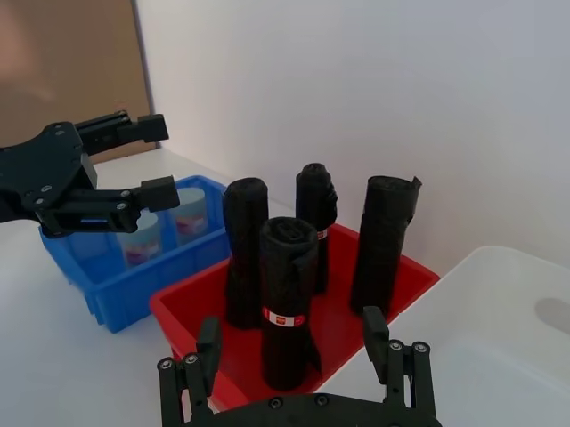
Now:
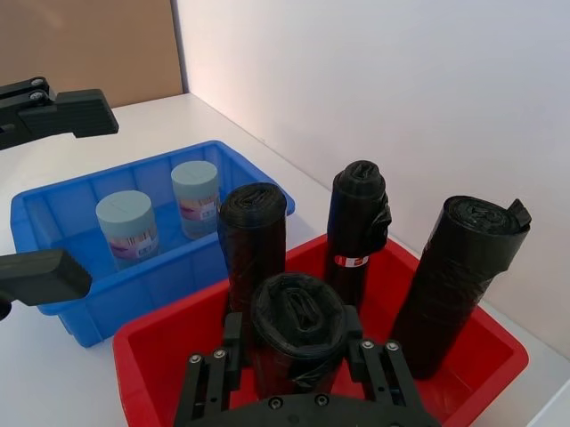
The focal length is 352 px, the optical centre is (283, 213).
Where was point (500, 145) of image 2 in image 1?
[405, 150]
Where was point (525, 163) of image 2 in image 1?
[421, 159]
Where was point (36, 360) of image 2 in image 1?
[73, 346]
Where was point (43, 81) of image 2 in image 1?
[125, 112]
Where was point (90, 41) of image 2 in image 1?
[76, 108]
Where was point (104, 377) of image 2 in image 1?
[134, 350]
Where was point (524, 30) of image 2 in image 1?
[402, 77]
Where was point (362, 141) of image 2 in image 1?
hidden
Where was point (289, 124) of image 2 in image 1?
[253, 160]
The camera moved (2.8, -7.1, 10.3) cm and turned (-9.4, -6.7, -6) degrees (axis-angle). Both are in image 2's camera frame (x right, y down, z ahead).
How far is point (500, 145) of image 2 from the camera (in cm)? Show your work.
Match in image 1: (405, 150)
Lens distortion: small
With the camera's turn undone = (405, 150) rotated by (9.4, 6.7, 6) degrees = (470, 100)
Disparity in y = 100 - 145 = -45 px
Pixels from centre = 100 - 213 = -113 px
Depth = (focal length * move down - pixels from centre * move ahead) / disparity = (352 * (-7.1) - (-113) * 10.3) / (-45) = (-2499.2 - (-1163.9)) / (-45) = -1335.3 / (-45) = 29.7 cm
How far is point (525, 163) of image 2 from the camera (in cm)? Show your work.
Match in image 1: (421, 159)
Lens distortion: small
With the camera's turn undone = (421, 159) rotated by (9.4, 6.7, 6) degrees = (486, 112)
Disparity in y = 112 - 163 = -51 px
Pixels from centre = 112 - 213 = -101 px
Depth = (focal length * move down - pixels from centre * move ahead) / disparity = (352 * (-7.1) - (-101) * 10.3) / (-51) = (-2499.2 - (-1040.3)) / (-51) = -1458.9 / (-51) = 28.6 cm
